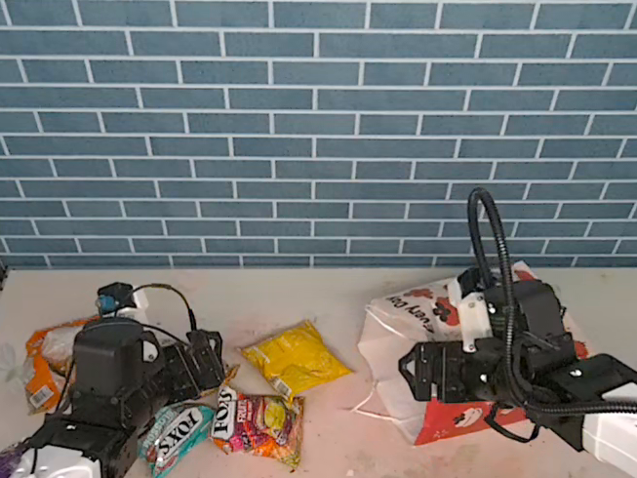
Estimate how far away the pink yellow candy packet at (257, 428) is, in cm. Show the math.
Endpoints: (212, 423), (302, 432)
True span ~ 12.7 cm
Apparent span = sqrt((302 - 212)**2 + (432 - 423)**2) = 90 px
Focal length ~ 720 px
Distance from the camera = focal length * true span / apparent span = 720 * 12.7 / 90 = 101.6 cm
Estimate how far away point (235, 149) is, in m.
1.11
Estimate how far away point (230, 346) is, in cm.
114.6
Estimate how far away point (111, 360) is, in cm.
65.5
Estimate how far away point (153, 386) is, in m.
0.76
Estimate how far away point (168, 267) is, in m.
1.29
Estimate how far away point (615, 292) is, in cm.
123.2
